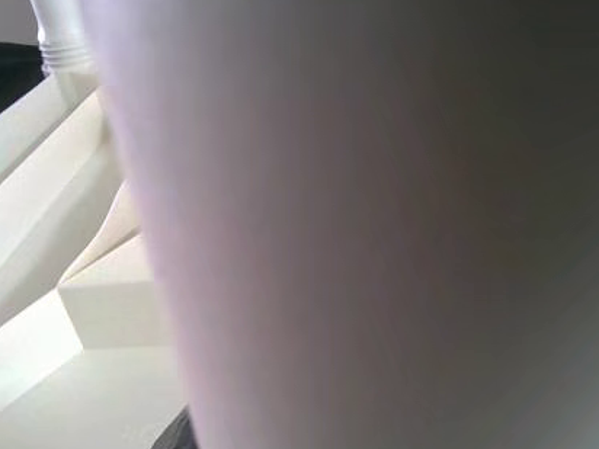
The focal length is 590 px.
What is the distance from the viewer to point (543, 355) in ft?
0.17

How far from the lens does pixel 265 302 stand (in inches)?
2.39

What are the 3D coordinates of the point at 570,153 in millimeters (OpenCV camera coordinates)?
(23, -6, 48)

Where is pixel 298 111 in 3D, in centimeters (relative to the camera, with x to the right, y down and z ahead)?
(0.0, -1.0, 5.3)

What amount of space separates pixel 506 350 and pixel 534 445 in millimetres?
12

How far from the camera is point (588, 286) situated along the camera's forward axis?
0.170 ft

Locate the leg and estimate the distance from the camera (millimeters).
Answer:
(479,260), 52 millimeters

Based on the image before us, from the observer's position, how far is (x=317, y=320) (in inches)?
2.28

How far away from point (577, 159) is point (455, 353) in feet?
0.07

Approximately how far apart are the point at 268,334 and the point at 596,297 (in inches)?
1.27

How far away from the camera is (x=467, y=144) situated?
0.05 meters

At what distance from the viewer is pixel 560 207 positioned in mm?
50

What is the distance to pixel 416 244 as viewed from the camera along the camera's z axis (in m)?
0.05

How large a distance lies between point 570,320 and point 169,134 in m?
0.04

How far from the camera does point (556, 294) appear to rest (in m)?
0.05
